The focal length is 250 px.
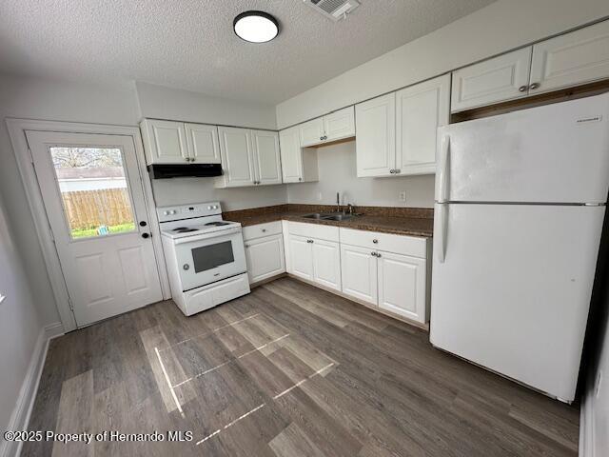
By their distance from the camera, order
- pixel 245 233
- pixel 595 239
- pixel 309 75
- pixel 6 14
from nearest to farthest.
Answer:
pixel 595 239 < pixel 6 14 < pixel 309 75 < pixel 245 233

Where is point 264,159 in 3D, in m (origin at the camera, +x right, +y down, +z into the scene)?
(-0.56, -0.96, 3.42)

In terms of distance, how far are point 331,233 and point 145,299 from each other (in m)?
2.36

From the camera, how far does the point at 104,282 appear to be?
8.82 feet

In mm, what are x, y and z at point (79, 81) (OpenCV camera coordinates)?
(-2170, -1417, 2377)

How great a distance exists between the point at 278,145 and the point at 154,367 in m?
2.93

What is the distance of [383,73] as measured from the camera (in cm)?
227

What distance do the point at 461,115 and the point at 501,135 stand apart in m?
0.84

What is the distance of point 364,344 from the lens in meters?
2.05

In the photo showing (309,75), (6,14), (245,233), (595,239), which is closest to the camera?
(595,239)

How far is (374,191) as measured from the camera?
2.93 m

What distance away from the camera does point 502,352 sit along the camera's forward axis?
154 centimetres

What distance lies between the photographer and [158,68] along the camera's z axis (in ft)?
7.25

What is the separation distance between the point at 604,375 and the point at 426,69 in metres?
2.18

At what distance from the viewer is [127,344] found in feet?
7.45

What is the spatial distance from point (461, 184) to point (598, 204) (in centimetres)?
57

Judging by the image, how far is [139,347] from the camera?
7.28ft

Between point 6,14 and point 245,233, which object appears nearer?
point 6,14

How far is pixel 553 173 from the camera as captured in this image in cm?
125

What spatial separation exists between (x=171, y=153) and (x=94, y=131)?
0.73 m

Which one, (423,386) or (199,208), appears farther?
(199,208)

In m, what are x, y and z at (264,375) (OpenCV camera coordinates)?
(-0.29, 1.07, 1.79)

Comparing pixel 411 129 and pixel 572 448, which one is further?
pixel 411 129
